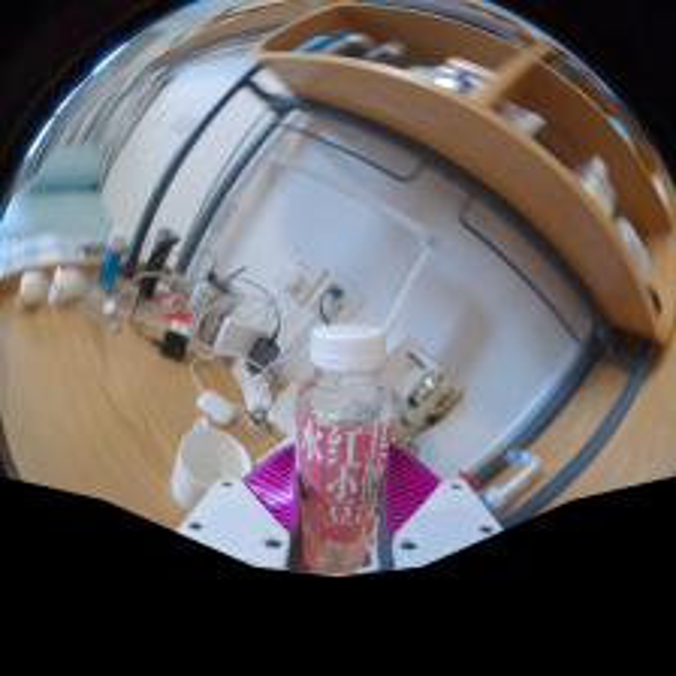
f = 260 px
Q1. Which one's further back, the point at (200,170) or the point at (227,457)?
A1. The point at (200,170).

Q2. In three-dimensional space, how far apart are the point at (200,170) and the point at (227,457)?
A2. Approximately 62.3 centimeters.

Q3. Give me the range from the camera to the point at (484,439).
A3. Approximately 45.2 centimeters.

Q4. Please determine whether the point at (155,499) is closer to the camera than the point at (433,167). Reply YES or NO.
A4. YES.

